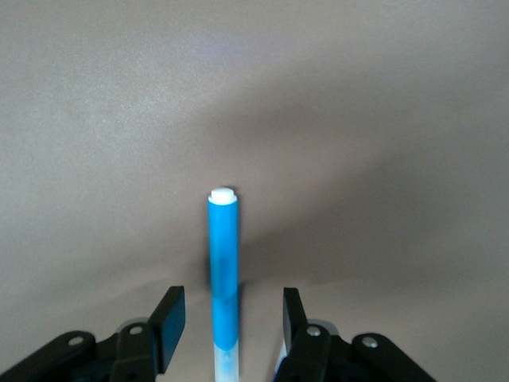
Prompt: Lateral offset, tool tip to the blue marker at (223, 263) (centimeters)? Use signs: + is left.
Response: 0.7

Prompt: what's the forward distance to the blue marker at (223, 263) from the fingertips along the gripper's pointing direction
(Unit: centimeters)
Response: 1.1

